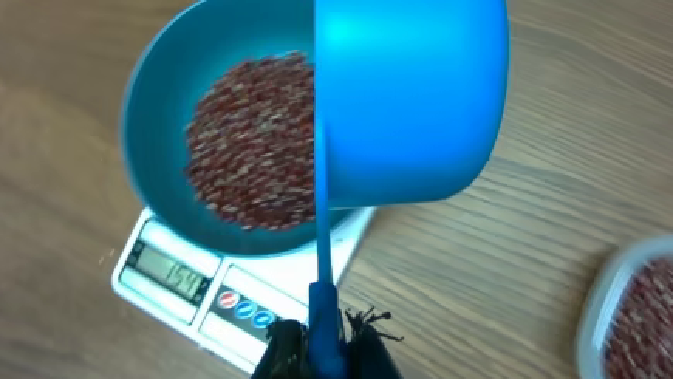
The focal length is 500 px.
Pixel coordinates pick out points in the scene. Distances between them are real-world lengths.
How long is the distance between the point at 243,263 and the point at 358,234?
8.4 centimetres

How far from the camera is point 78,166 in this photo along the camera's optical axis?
1.352 feet

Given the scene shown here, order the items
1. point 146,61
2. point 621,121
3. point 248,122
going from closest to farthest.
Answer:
point 146,61
point 248,122
point 621,121

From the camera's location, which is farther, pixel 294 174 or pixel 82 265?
pixel 82 265

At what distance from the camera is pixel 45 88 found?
427mm

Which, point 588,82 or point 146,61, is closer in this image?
point 146,61

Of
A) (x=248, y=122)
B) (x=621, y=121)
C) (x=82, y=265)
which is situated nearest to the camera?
(x=248, y=122)

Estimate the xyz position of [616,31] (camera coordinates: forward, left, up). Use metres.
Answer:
(0.375, -0.215, 0.121)

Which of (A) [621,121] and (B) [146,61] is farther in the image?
(A) [621,121]

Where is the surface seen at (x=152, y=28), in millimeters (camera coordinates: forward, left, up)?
(424, 157, 138)

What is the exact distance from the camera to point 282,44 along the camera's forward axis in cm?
34.5

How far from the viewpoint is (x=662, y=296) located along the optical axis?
30.5 cm

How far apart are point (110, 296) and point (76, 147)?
0.126m

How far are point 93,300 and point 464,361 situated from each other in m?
0.283

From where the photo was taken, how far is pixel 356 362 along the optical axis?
0.250 ft

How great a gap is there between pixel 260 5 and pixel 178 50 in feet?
0.199

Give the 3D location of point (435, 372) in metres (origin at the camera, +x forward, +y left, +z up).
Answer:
(0.356, -0.069, -0.127)

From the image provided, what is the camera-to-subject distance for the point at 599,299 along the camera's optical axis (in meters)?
0.286

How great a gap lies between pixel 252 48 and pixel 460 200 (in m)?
0.186

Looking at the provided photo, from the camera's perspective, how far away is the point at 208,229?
31.3 centimetres

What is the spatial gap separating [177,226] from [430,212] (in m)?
0.181

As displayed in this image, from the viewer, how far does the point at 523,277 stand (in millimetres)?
358

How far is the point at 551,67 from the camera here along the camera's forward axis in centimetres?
37.7
